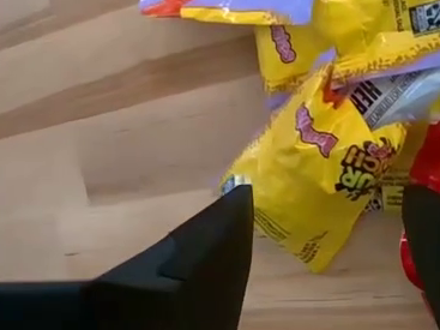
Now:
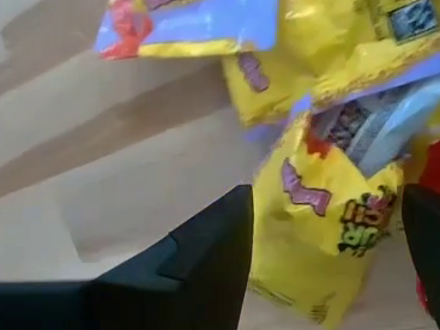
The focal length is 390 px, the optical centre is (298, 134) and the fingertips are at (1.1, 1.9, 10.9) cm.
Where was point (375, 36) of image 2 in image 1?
[396, 27]
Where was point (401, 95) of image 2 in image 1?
[410, 80]
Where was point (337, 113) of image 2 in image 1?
[352, 89]
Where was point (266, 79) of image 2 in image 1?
[294, 53]
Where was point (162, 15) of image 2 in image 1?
out of view
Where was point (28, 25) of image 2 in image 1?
out of view
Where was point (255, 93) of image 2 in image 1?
[283, 63]
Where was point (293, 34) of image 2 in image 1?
[324, 15]
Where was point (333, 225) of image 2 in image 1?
[335, 166]
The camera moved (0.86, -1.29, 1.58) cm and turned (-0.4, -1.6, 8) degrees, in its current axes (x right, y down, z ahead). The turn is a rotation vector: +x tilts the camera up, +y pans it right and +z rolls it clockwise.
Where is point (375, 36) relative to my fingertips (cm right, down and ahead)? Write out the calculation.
In image 1: (396, 27)
Lens distortion: small
Corrected for the turn = (396, 27) rotated by (0.4, 1.6, -8) degrees = (392, 10)
Parallax in y = 10 − 36 = -26 px
Pixels from centre = 10 − 134 = -124 px
Depth = (focal length × move down − pixels from centre × move ahead) ÷ parallax = (390 × (-1.29) − (-124) × 1.58) ÷ (-26) = (-503.1 − (-195.92)) ÷ (-26) = -307.18 ÷ (-26) = 11.8 cm
Right of the camera = (x − centre x) × depth ÷ focal length = (375 − 298) × 11.8 ÷ 390 = 2.3 cm
Down from the camera = (y − centre y) × depth ÷ focal length = (36 − 134) × 11.8 ÷ 390 = -3.0 cm
From the fingertips = (right, down, depth) − fingertips = (2.3, -3.0, 11.8) − (1.1, 1.9, 10.9) = (1.2, -4.9, 0.9) cm
Would closing now pinch that exact spot? no
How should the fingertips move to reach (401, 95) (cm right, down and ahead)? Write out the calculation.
In image 1: (410, 80)
Lens distortion: small
Corrected for the turn = (410, 80) rotated by (0.4, 1.6, -8) degrees = (413, 61)
Parallax in y = 61 − 95 = -34 px
Pixels from centre = 61 − 134 = -73 px
Depth = (focal length × move down − pixels from centre × move ahead) ÷ parallax = (390 × (-1.29) − (-73) × 1.58) ÷ (-34) = (-503.1 − (-115.34)) ÷ (-34) = -387.76 ÷ (-34) = 11.4 cm
Right of the camera = (x − centre x) × depth ÷ focal length = (401 − 298) × 11.4 ÷ 390 = 3.0 cm
Down from the camera = (y − centre y) × depth ÷ focal length = (95 − 134) × 11.4 ÷ 390 = -1.1 cm
From the fingertips = (right, down, depth) − fingertips = (3.0, -1.1, 11.4) − (1.1, 1.9, 10.9) = (1.9, -3.0, 0.5) cm
Would closing now pinch that exact spot? no
